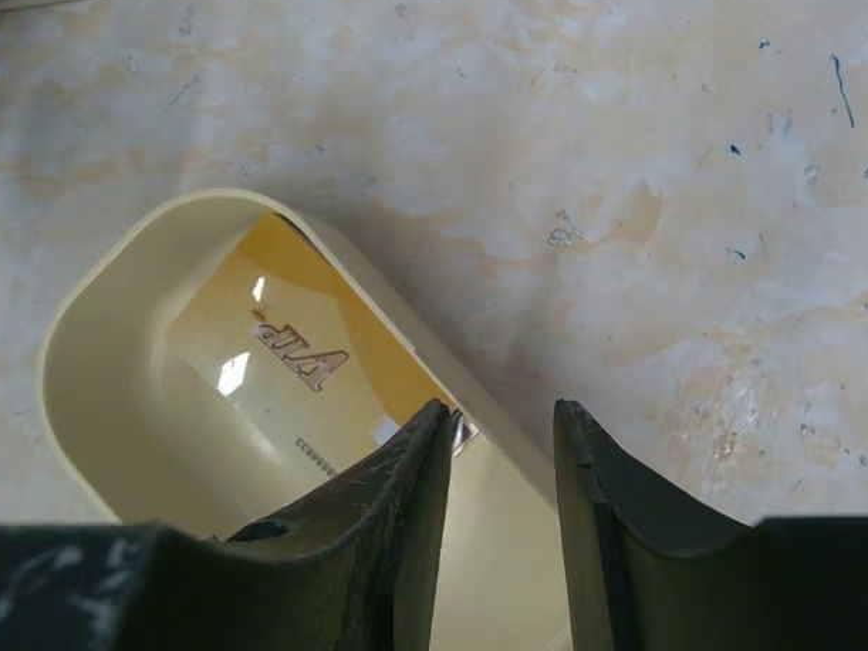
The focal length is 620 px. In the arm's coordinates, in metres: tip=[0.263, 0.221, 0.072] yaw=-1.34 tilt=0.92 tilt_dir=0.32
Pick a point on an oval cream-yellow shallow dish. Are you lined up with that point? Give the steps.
Oval cream-yellow shallow dish: pixel (242, 357)
Going straight down, the gripper lands at: (526, 394)
Error right in the image ≈ -0.095 m
Error up in the image ≈ 0.012 m
Image right, in the arm's axes = (cos(yaw), sin(yaw)) = (cos(-1.34), sin(-1.34)) = (0.229, -0.973)
Image up, in the arm's axes = (-sin(yaw), cos(yaw)) = (0.973, 0.229)
Move = error right × image right + error up × image up = -0.095 × (0.229, -0.973) + 0.012 × (0.973, 0.229) = (-0.010, 0.095) m
Target = tip + move = (0.263, 0.221) + (-0.010, 0.095) = (0.253, 0.316) m
Length of the move = √((-0.010)² + 0.095²) = 0.096 m
Lined up (within 0.02 m)? 0.096 ≥ 0.02, so no
